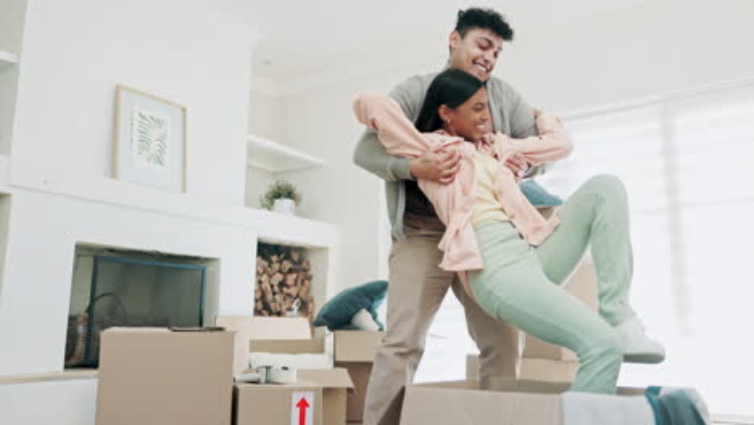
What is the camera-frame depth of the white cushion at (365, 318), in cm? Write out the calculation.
Edges: (351, 326), (379, 326)
Actual span across the view ≈ 12.1 cm
Span in pixels = 379 - 351 = 28 px
Focal length ≈ 610 px
Distance from the camera = focal length * actual span / span in pixels = 610 * 12.1 / 28 = 263.6 cm
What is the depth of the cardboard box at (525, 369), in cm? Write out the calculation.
Edges: (465, 367), (576, 369)
Actual span across the view ≈ 36.9 cm
Span in pixels = sqrt((576 - 465)^2 + (369 - 367)^2) = 111 px
Distance from the camera = focal length * actual span / span in pixels = 610 * 36.9 / 111 = 202.8 cm
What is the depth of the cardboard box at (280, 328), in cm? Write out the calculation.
Edges: (249, 328), (311, 328)
Actual span across the view ≈ 34.4 cm
Span in pixels = 311 - 249 = 62 px
Distance from the camera = focal length * actual span / span in pixels = 610 * 34.4 / 62 = 338.5 cm
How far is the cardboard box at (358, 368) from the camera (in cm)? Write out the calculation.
Edges: (355, 330), (355, 424)
Actual span across the view ≈ 38.1 cm
Span in pixels = 424 - 330 = 94 px
Distance from the camera = focal length * actual span / span in pixels = 610 * 38.1 / 94 = 247.2 cm
